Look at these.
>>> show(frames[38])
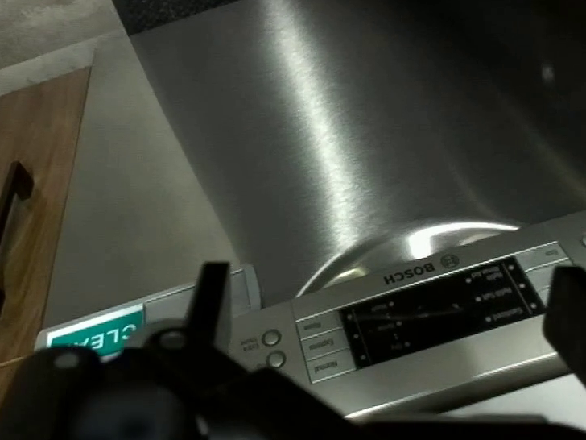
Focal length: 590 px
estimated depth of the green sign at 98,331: 44.3 cm.
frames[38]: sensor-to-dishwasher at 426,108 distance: 56.5 cm.
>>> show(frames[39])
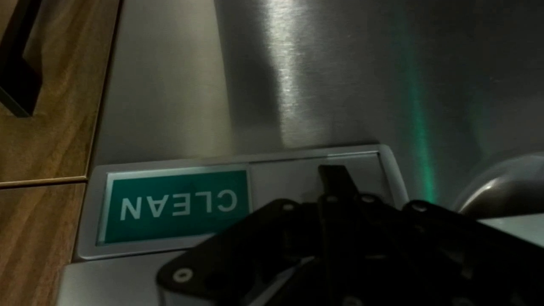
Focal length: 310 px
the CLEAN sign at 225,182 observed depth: 18.0 cm.
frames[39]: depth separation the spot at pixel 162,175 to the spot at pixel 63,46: 7.9 cm.
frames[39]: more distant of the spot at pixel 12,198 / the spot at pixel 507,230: The spot at pixel 12,198.
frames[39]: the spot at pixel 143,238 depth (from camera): 16.2 cm.
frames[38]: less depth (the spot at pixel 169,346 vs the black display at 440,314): The spot at pixel 169,346.
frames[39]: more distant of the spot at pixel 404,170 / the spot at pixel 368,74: The spot at pixel 368,74.
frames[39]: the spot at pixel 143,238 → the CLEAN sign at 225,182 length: 5.2 cm.
